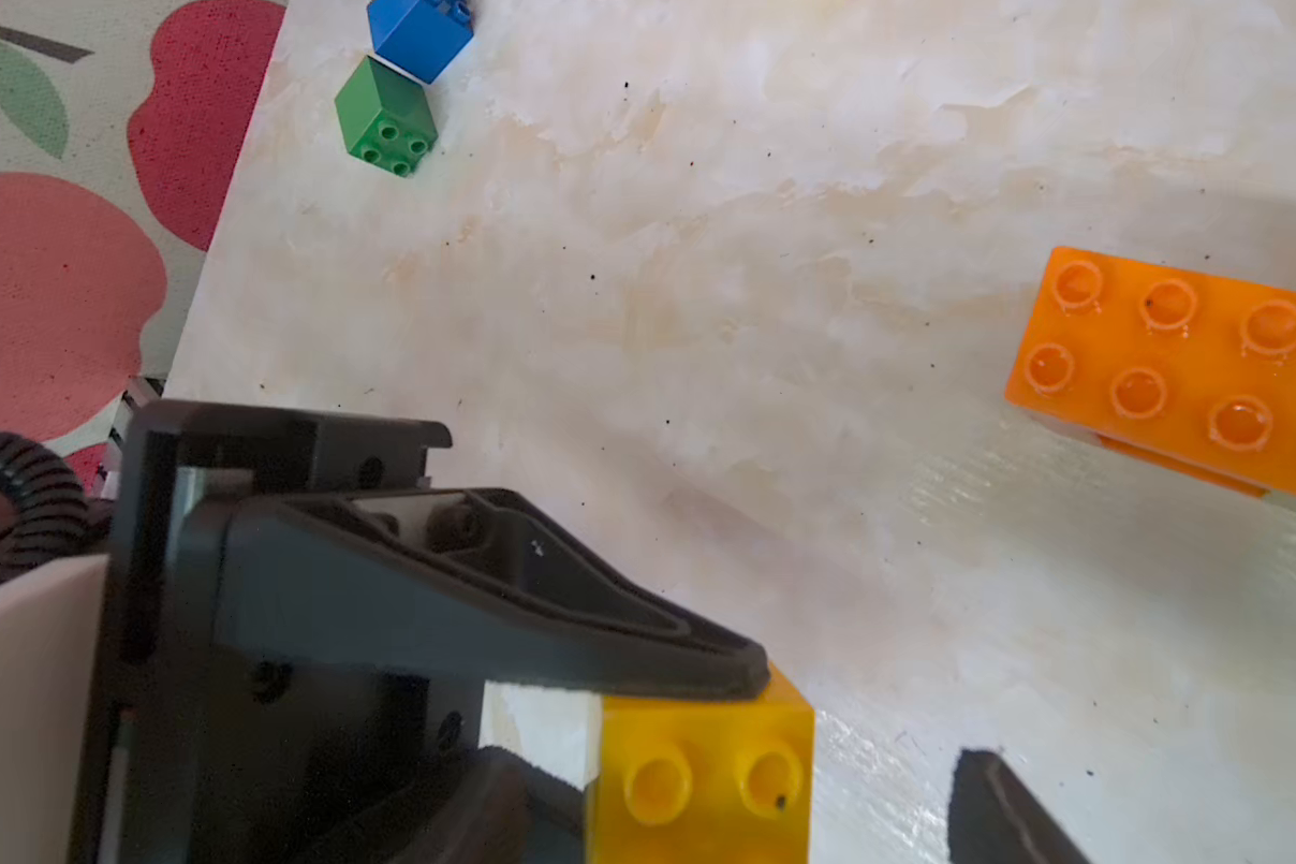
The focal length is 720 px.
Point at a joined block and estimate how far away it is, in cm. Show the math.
Pixel: (698, 797)
Edge pixels: (587, 818), (809, 816)
Size in pixels = √((809 - 587)² + (818 - 816)²) = 222 px
Real size ≈ 3.2 cm
Distance = focal length × real size / size in pixels = 720 × 3.2 / 222 = 10.4 cm
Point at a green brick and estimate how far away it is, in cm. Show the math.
Pixel: (384, 113)
Edge pixels: (338, 93), (432, 145)
Size in pixels = √((432 - 338)² + (145 - 93)²) = 107 px
Real size ≈ 5.7 cm
Distance = focal length × real size / size in pixels = 720 × 5.7 / 107 = 38.4 cm
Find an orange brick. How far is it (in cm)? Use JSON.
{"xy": [1271, 391], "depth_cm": 12.6}
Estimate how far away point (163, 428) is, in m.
0.113
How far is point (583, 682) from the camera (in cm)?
10.4
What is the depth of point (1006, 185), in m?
0.214
